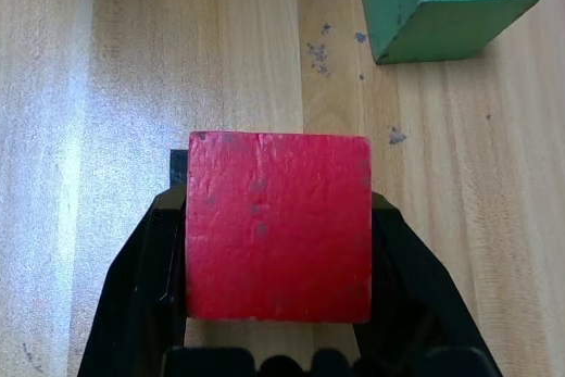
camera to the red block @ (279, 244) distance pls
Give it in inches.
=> The red block @ (279, 244) sits about 3.8 in away.
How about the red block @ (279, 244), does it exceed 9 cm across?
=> No.
